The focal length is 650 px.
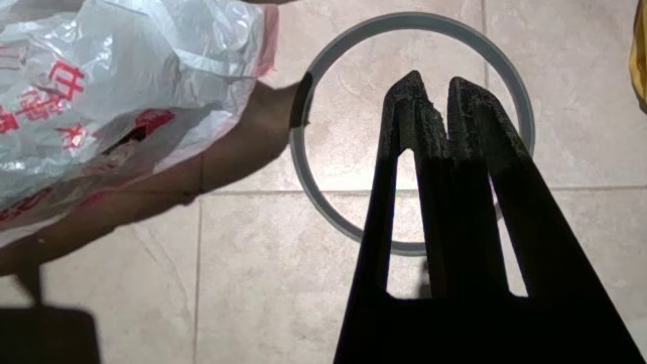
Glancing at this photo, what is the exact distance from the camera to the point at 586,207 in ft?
1.977

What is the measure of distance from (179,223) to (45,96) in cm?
31.7

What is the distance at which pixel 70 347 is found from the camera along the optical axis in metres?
0.676

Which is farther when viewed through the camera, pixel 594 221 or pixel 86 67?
pixel 594 221

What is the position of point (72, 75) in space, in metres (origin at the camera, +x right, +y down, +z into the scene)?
(-0.131, -0.057, 0.352)

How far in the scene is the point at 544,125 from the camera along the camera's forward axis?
0.610 meters

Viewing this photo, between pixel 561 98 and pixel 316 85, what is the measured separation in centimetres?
24.2

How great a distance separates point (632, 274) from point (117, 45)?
0.497m

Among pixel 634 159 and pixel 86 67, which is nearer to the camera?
pixel 86 67

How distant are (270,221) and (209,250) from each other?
6.7 cm

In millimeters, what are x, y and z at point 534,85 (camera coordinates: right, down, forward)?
(208, -95, 613)

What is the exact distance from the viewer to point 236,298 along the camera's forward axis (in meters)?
0.654

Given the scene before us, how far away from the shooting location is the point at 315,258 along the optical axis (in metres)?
0.645

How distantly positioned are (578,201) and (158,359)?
17.04 inches

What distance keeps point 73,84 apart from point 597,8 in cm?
49.9

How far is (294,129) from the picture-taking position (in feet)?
2.117

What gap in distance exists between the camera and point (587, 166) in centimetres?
60.5

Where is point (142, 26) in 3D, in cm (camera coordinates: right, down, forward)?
(-9.5, -8.4, 35.1)

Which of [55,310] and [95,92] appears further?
[55,310]

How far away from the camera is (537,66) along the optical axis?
0.617 metres

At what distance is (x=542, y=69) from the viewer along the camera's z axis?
24.24 inches
